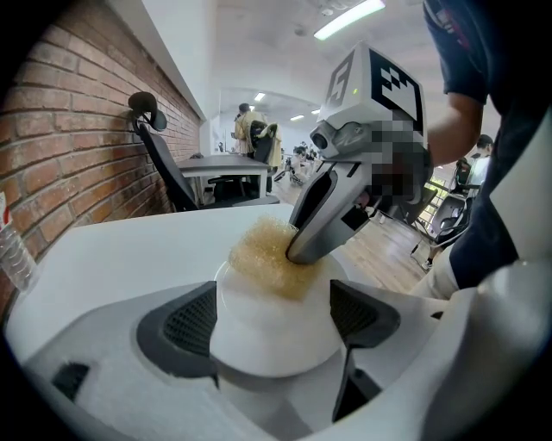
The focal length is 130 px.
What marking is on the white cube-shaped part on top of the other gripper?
It has a black-and-white square pattern like a printed visual marker.
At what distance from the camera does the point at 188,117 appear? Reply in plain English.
In this image, the depth of the point at 188,117 is roughly 120.3 cm.
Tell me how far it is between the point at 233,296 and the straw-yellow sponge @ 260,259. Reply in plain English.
The estimated distance from the straw-yellow sponge @ 260,259 to the point at 233,296 is 4.4 cm.
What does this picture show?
It shows two grippers working together at a white table in an office-like room, one holding a white dish and the other holding a yellowish sponge against it.
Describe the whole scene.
A white cup or bowl is held between the dark pads of a gripper over a white table, while a second gray gripper presses a yellowish sponge against it. A person in dark clothing stands at the right with an arm near the second gripper. Behind them is an office-like room with a brick wall, desks, black chairs and other people.
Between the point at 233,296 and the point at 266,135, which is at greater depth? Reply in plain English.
Comparing how far the point at 233,296 and the point at 266,135 are from the camera, the farther is the point at 266,135.
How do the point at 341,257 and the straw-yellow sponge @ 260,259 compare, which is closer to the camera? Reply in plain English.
The nearer to the camera, of the point at 341,257 and the straw-yellow sponge @ 260,259, is the straw-yellow sponge @ 260,259.
